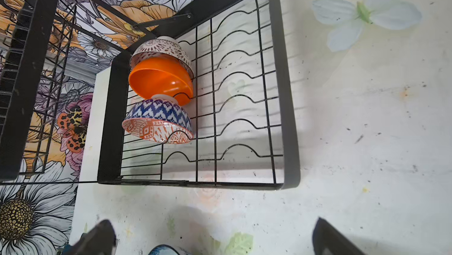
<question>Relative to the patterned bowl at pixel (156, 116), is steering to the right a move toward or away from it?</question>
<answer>away from</answer>
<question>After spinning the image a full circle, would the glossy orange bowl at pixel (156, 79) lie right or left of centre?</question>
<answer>left</answer>
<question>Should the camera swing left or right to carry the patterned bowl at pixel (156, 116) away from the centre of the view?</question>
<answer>right</answer>
